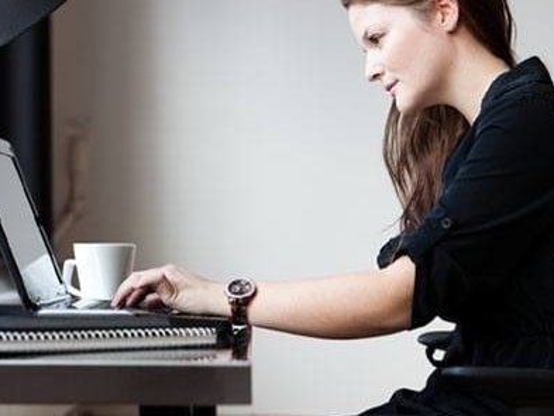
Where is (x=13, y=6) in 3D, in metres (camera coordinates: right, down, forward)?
(-0.36, -0.27, 1.48)

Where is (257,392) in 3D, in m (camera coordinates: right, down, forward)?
(-0.06, 0.60, 3.58)

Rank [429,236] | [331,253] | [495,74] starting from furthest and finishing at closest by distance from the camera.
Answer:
[331,253]
[495,74]
[429,236]

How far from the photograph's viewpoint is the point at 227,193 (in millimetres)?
3610

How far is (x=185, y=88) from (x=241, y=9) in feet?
1.05

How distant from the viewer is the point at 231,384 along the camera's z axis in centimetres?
85

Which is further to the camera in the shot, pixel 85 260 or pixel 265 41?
pixel 265 41

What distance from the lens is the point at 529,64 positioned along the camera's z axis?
4.53 ft

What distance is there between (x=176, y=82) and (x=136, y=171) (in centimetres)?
32

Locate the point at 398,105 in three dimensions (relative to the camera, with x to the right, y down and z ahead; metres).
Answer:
(0.16, -0.14, 1.47)

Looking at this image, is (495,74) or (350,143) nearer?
(495,74)

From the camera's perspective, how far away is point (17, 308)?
1496 millimetres

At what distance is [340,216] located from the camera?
3.58 m

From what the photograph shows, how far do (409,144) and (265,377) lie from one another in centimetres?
200

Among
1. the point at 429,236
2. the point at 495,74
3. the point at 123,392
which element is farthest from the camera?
the point at 495,74

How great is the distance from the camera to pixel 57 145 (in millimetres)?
3619

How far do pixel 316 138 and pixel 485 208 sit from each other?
7.78ft

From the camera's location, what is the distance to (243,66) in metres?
3.61

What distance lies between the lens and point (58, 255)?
358 cm

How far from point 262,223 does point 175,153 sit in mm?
373

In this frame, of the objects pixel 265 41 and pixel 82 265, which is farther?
pixel 265 41

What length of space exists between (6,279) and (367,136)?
124cm

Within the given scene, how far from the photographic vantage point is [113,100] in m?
3.65
